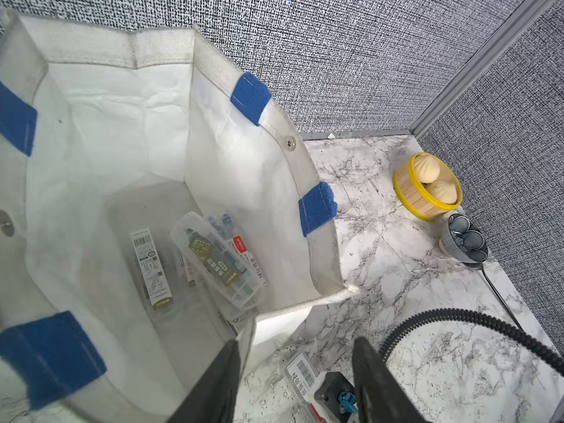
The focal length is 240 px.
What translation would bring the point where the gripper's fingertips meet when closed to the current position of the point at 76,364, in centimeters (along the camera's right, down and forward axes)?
(-10.4, 1.7, 2.3)

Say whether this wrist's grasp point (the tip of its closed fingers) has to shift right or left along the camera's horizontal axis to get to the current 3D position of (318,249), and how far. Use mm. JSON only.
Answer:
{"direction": "right", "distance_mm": 26}

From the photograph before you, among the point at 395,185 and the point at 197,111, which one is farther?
the point at 395,185

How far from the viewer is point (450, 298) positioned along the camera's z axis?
497 mm

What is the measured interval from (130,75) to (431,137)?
33.90 inches

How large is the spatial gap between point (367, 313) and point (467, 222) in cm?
35.9

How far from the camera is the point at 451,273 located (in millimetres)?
535

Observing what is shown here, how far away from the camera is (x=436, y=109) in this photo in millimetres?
743

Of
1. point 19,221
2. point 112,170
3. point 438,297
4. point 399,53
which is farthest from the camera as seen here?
point 399,53

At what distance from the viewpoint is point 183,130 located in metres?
0.324

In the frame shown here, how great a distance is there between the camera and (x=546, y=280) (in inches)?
22.92

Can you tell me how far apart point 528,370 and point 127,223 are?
82.2 centimetres

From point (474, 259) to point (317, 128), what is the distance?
1.530 feet

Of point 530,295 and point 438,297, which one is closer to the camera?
point 438,297

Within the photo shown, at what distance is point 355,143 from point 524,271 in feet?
1.871

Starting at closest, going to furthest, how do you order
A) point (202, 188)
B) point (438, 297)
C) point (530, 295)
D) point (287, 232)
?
point (287, 232) < point (202, 188) < point (438, 297) < point (530, 295)

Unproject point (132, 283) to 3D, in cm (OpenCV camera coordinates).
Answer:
(-19.0, 8.7, 31.1)

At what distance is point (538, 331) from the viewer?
541 mm

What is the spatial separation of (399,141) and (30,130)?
2.544ft

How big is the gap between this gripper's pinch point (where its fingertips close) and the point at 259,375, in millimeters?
276

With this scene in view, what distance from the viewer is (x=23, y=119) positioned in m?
0.166

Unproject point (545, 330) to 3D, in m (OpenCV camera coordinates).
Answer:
(0.710, 0.300, 0.600)

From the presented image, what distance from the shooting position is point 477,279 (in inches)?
21.81

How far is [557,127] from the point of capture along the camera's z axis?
531 mm

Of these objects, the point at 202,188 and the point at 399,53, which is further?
the point at 399,53

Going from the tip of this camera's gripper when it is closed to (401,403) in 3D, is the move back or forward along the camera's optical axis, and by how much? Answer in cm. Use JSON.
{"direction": "back", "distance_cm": 3.4}

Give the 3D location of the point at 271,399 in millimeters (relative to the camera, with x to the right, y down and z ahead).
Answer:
(-14, 234, 312)
